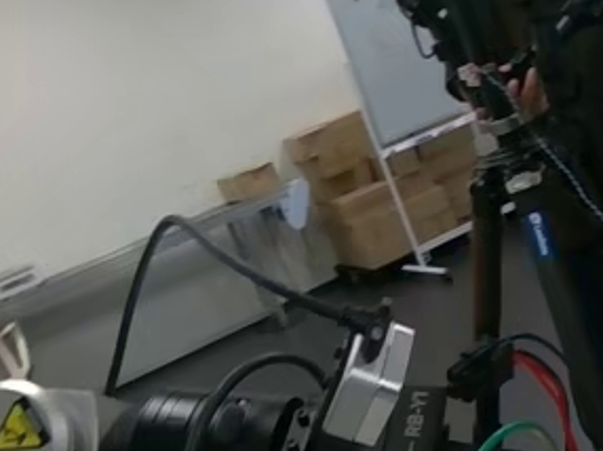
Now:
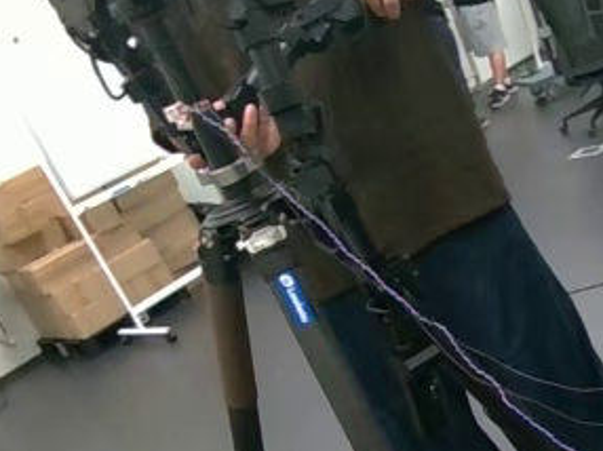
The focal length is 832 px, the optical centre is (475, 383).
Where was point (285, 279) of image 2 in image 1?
[534, 217]
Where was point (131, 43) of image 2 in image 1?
[442, 14]
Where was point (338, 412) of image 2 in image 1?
[560, 335]
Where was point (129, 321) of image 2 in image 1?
[413, 258]
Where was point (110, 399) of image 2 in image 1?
hidden
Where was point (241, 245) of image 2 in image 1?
[504, 186]
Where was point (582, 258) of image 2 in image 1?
out of view
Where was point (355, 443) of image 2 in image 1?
[569, 363]
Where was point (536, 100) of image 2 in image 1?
out of view
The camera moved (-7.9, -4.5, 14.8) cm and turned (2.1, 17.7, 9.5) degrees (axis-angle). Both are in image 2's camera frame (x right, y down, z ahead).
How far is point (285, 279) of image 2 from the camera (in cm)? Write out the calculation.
Match in image 1: (534, 217)
Lens distortion: small
Corrected for the turn = (534, 217) rotated by (-2.1, -17.7, -9.5) degrees = (248, 258)
Disparity in x = 248 - 285 = -37 px
Pixels from centre = 248 - 475 = -227 px
Depth = (focal length × move right - pixels from centre × move ahead) / disparity = (832 × (-7.9) - (-227) × 14.8) / (-37) = (-6572.8 - (-3359.6)) / (-37) = -3213.2 / (-37) = 86.8 cm
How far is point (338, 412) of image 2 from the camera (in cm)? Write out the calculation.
Match in image 1: (560, 335)
Lens distortion: small
Corrected for the turn = (560, 335) rotated by (-2.1, -17.7, -9.5) degrees = (295, 373)
Disparity in x = 295 - 338 = -43 px
Pixels from centre = 295 - 475 = -180 px
Depth = (focal length × move right - pixels from centre × move ahead) / disparity = (832 × (-7.9) - (-180) × 14.8) / (-43) = (-6572.8 - (-2664)) / (-43) = -3908.8 / (-43) = 90.9 cm
